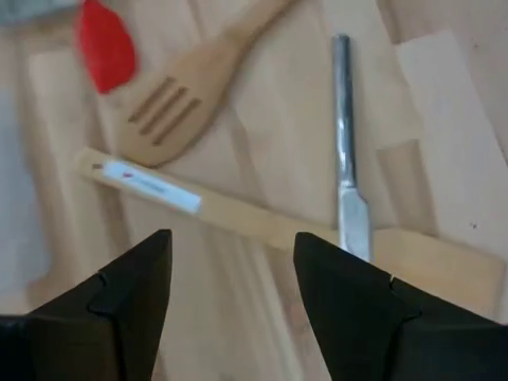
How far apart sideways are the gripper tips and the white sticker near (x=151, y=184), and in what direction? Just about 49 mm to the left.
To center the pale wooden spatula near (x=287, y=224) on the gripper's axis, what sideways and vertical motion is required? It's 48 mm to the right and 49 mm down in the gripper's frame.
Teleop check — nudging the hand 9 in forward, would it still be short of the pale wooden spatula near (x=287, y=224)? no
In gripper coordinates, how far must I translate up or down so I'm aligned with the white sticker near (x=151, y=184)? The up/down offset of the white sticker near (x=151, y=184) from the tool axis, in the gripper's own frame, is 24 mm down.
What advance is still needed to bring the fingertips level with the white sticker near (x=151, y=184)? Around 139 mm to go.
